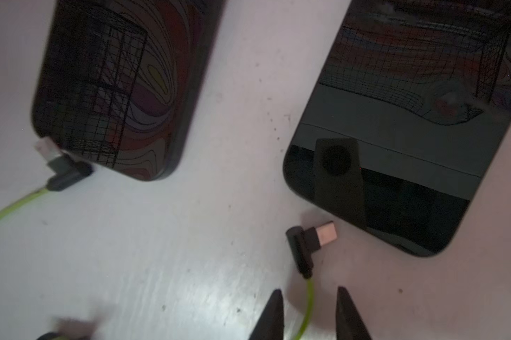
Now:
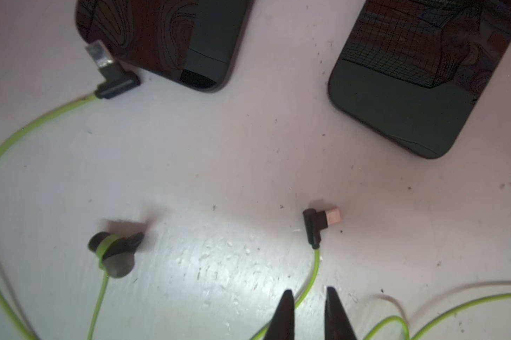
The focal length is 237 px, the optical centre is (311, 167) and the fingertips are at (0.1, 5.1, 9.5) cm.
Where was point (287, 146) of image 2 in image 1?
[243, 236]
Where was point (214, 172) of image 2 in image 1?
[163, 266]
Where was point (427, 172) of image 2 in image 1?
[424, 269]
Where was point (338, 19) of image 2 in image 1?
[297, 90]
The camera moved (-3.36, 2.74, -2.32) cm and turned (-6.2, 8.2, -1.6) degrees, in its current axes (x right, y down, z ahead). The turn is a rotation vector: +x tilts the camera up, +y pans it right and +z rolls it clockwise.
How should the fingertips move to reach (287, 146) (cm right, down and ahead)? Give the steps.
Match in image 1: (243, 236)
Lens distortion: small
Corrected for the turn = (243, 236) rotated by (6.2, -8.2, 1.6) degrees = (205, 209)
Shift in x = 205 − 287 = -82 px
Pixels from centre = 205 − 311 = -106 px
Depth = (focal length × move right − pixels from centre × move ahead) / shift = (237 × (-3.36) − (-106) × (-2.32)) / (-82) = (-796.32 − 245.92) / (-82) = -1042.24 / (-82) = 12.7 cm
Right of the camera = (x − centre x) × depth / focal length = (287 − 311) × 12.7 / 237 = -1.3 cm
Down from the camera = (y − centre y) × depth / focal length = (146 − 167) × 12.7 / 237 = -1.1 cm
From the fingertips = (right, down, depth) − fingertips = (-1.3, -1.1, 12.7) − (0.1, 5.1, 9.5) = (-1.4, -6.2, 3.2) cm
Between the fingers? no
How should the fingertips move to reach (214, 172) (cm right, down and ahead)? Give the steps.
Match in image 1: (163, 266)
Lens distortion: small
Corrected for the turn = (163, 266) rotated by (6.2, -8.2, 1.6) degrees = (116, 241)
Shift in x = 116 − 214 = -98 px
Pixels from centre = 116 − 311 = -195 px
Depth = (focal length × move right − pixels from centre × move ahead) / shift = (237 × (-3.36) − (-195) × (-2.32)) / (-98) = (-796.32 − 452.4) / (-98) = -1248.72 / (-98) = 12.7 cm
Right of the camera = (x − centre x) × depth / focal length = (214 − 311) × 12.7 / 237 = -5.2 cm
Down from the camera = (y − centre y) × depth / focal length = (172 − 167) × 12.7 / 237 = 0.3 cm
From the fingertips = (right, down, depth) − fingertips = (-5.2, 0.3, 12.7) − (0.1, 5.1, 9.5) = (-5.3, -4.8, 3.2) cm
Between the fingers? no
